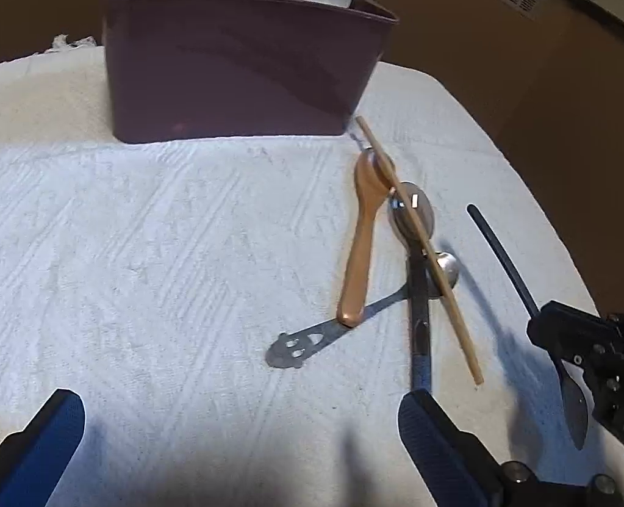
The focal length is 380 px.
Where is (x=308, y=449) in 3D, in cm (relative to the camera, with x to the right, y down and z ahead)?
(0.1, 8.4, 14.7)

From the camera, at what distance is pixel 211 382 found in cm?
15.1

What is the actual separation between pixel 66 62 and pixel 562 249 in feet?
1.667

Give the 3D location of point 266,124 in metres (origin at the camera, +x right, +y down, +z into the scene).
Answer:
(-0.029, -0.090, 0.251)

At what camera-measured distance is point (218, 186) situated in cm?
21.7

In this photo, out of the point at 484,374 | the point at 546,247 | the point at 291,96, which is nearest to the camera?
the point at 484,374

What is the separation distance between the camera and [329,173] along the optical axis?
25.6cm

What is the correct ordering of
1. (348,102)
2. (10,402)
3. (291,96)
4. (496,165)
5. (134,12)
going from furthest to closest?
(496,165) → (348,102) → (291,96) → (134,12) → (10,402)

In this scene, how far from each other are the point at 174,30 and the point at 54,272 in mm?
143

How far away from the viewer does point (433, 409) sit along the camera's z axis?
0.316 ft

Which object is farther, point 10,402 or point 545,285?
point 545,285

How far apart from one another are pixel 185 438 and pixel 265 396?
0.040 metres

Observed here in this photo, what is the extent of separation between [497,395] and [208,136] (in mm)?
248

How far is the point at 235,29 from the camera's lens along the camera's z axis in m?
0.181

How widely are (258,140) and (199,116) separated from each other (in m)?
0.046

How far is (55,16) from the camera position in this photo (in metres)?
0.587

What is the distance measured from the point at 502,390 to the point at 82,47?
1.479 feet

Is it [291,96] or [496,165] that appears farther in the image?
[496,165]

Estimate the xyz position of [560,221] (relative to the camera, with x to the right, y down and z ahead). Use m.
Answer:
(0.538, -0.077, 0.676)

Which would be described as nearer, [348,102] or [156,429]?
[156,429]

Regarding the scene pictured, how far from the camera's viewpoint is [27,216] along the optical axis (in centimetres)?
16.4

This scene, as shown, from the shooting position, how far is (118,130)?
0.692 feet

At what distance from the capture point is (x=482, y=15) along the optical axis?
614mm
